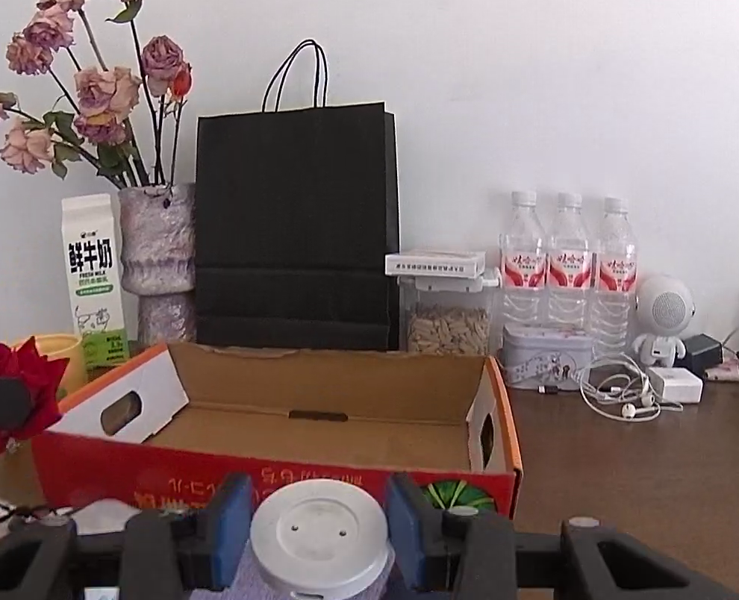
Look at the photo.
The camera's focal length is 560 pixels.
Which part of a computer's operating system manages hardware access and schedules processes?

The kernel

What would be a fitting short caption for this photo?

Gripper working at a cluttered tabletop

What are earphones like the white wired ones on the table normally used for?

They are used for listening to audio privately.

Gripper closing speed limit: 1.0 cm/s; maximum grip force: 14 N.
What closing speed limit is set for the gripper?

The gripper's closing speed limit is 1.0 cm/s.

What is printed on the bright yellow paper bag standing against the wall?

The bag is black and looks plain.

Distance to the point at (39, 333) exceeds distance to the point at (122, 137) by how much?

26.8 cm

